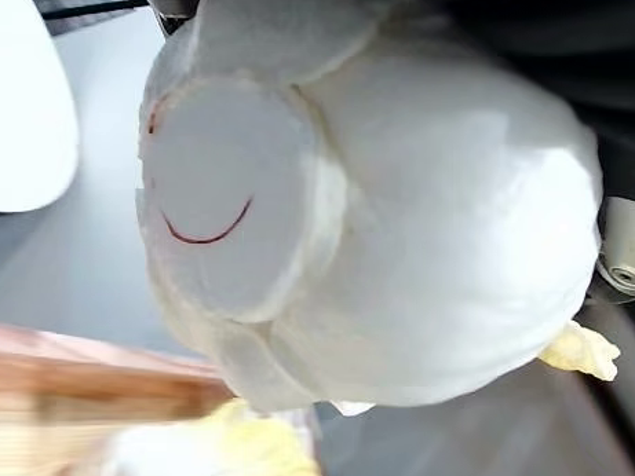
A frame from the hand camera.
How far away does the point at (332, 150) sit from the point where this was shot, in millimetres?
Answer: 62 millimetres
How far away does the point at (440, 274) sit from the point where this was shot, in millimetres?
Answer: 60 millimetres
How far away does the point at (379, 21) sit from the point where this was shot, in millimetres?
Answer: 60 millimetres
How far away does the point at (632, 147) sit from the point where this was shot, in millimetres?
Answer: 62 millimetres
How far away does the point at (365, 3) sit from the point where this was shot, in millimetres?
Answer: 61 millimetres
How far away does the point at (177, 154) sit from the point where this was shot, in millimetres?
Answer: 73 millimetres
